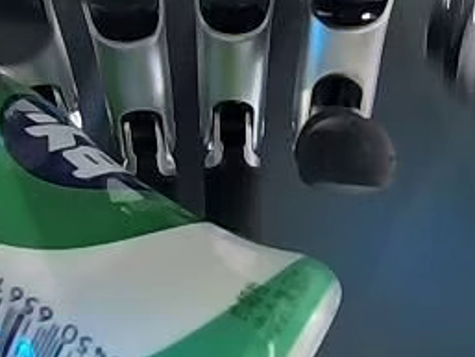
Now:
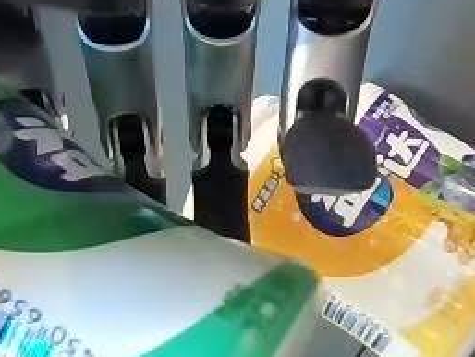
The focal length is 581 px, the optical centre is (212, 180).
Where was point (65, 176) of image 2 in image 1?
on the gripper
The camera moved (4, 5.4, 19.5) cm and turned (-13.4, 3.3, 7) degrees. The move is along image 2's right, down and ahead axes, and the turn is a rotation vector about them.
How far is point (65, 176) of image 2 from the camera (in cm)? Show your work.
In image 1: it moves with the camera, so can't triangulate
Estimated depth ~ 9.6 cm
